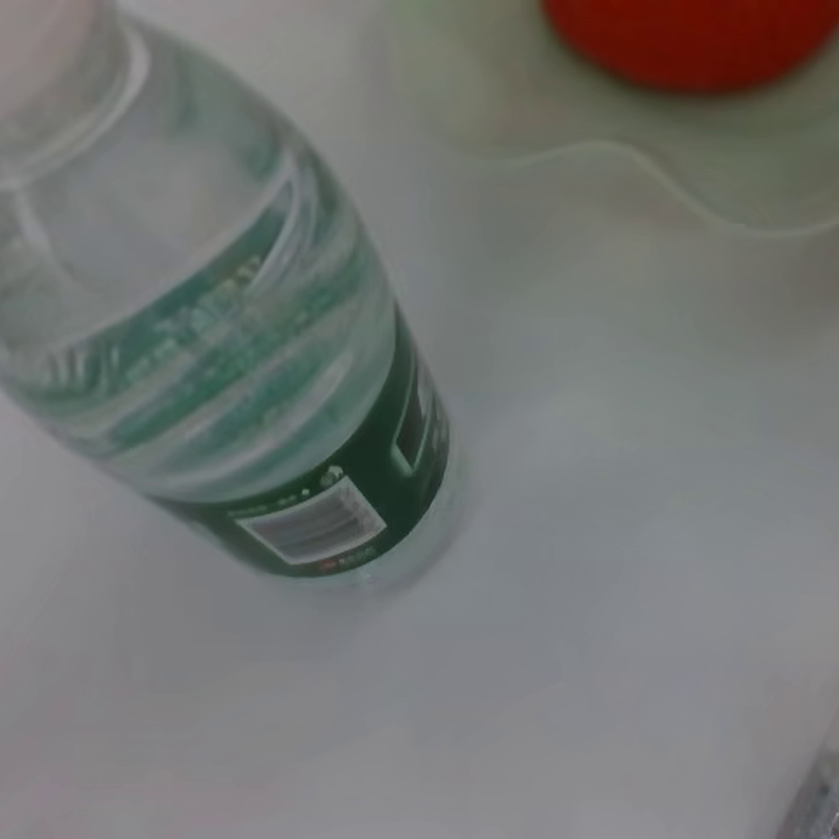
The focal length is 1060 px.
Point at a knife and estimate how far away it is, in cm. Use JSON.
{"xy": [836, 794], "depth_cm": 21.4}
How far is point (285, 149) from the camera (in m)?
0.16
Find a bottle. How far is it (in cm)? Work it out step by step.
Position in the image: (226, 348)
Endpoints: (76, 451), (301, 133)
Size in the image = sqrt((301 - 76)**2 + (451 - 133)**2) = 390 px
Physical size ~ 5.9 cm
Depth = focal length * physical size / size in the image = 1060 * 5.9 / 390 = 16.0 cm
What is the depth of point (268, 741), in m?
0.24
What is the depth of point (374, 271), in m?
0.18
